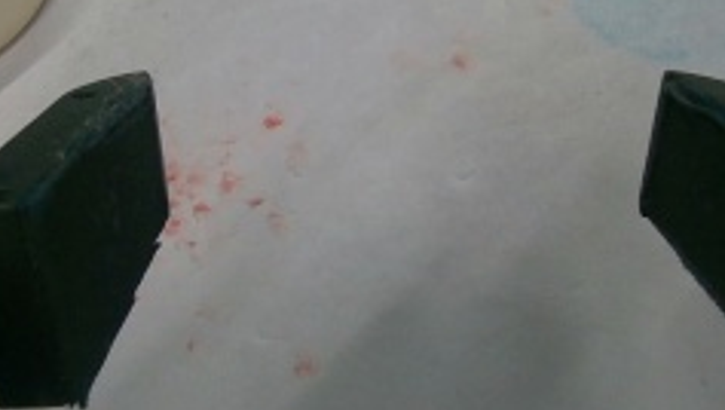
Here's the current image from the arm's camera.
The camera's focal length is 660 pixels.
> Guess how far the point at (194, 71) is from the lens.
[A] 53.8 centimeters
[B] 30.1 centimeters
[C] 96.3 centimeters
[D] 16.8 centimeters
[D]
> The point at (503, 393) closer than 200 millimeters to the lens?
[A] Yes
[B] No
[A]
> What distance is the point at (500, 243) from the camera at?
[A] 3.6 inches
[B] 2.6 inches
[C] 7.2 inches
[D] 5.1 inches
[D]
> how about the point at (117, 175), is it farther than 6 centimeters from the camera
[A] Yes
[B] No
[A]
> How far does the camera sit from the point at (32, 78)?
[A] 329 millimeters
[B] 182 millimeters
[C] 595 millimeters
[B]
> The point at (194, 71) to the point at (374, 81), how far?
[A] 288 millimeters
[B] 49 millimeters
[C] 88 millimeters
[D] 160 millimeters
[B]
